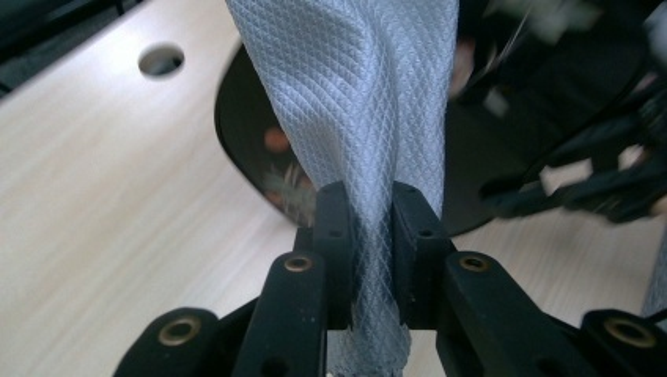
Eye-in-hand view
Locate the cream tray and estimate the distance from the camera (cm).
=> not in the image
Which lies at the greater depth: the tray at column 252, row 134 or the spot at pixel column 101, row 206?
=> spot at pixel column 101, row 206
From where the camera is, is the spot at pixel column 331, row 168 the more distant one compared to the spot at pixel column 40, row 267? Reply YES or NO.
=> NO
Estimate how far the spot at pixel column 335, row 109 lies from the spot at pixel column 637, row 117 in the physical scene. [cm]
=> 19.0
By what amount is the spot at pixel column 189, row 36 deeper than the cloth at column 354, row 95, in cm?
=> 29.0
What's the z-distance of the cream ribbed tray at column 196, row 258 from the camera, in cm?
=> no cream ribbed tray visible
